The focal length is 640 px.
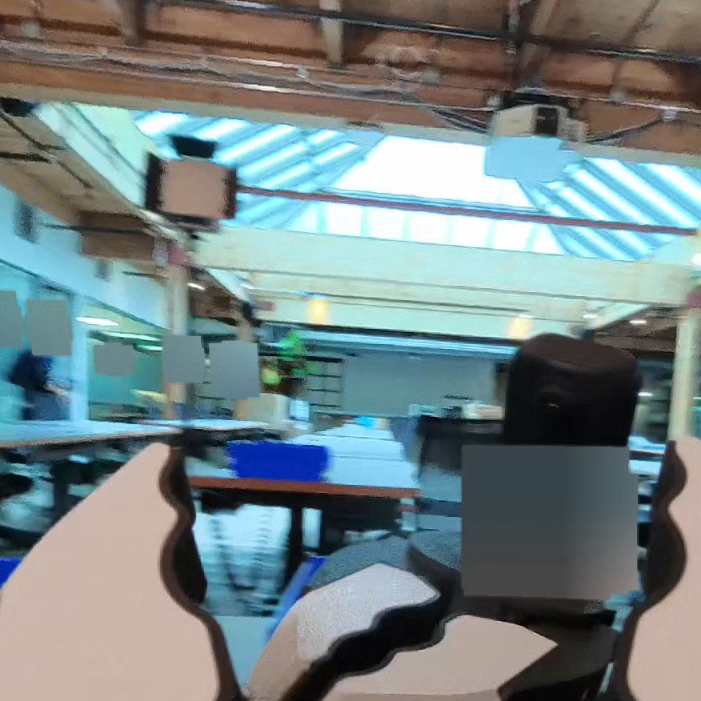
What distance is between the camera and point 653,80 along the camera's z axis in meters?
4.606

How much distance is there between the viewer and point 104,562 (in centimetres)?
9.2

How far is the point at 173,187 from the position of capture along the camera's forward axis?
2443 mm

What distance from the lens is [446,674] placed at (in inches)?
5.35

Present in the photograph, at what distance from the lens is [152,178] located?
2.480m

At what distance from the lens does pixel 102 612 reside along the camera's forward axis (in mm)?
82

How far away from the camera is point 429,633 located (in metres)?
0.173

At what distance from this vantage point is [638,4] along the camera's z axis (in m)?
4.118
